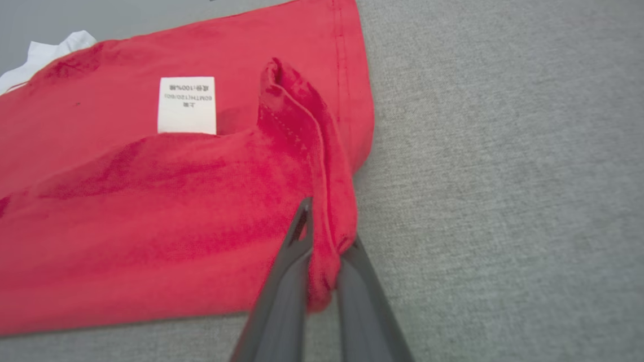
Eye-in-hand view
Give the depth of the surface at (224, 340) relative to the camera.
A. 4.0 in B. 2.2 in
A

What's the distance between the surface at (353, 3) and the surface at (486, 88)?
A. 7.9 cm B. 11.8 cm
B

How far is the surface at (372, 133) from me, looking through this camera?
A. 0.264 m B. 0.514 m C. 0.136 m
C

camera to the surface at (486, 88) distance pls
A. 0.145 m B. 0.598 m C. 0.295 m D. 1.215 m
A

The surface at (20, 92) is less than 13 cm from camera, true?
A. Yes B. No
B

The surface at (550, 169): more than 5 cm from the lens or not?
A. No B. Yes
B

